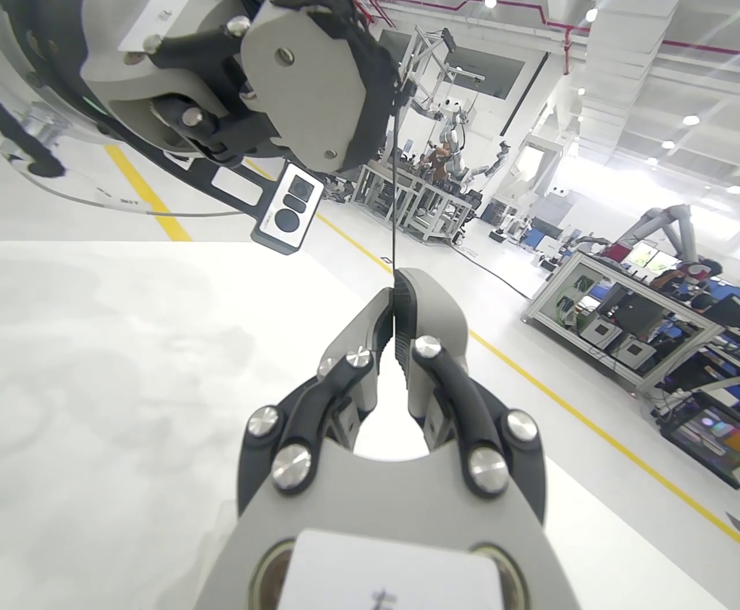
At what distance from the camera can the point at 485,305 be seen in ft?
9.270

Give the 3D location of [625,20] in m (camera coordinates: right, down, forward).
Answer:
(2.933, -3.328, 3.199)

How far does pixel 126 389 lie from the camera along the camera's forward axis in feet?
0.700

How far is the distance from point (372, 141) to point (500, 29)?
23.289ft

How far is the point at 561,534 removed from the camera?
0.276 metres

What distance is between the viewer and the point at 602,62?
382.7 cm

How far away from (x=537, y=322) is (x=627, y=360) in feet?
2.737

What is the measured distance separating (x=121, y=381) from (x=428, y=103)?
4856mm

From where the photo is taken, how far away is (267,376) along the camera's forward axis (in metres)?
0.282

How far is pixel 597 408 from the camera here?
6.416 ft

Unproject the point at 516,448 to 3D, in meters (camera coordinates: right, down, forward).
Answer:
(0.030, 0.040, 0.062)

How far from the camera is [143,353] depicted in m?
0.243

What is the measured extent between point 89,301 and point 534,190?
22.115 ft

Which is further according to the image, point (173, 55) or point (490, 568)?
point (173, 55)

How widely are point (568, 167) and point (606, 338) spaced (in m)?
4.621

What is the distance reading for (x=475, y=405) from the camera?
6.9 cm

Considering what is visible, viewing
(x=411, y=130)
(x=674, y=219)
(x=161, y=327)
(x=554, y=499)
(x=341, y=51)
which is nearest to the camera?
(x=341, y=51)

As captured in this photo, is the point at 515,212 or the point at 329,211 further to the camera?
the point at 515,212

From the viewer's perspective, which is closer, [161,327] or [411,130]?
[161,327]

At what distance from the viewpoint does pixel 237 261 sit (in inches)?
16.90

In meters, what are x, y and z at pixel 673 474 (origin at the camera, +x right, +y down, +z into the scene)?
(1.826, 1.229, 1.658)

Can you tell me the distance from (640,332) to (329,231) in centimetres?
324.3

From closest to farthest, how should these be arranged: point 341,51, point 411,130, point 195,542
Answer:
point 341,51
point 195,542
point 411,130
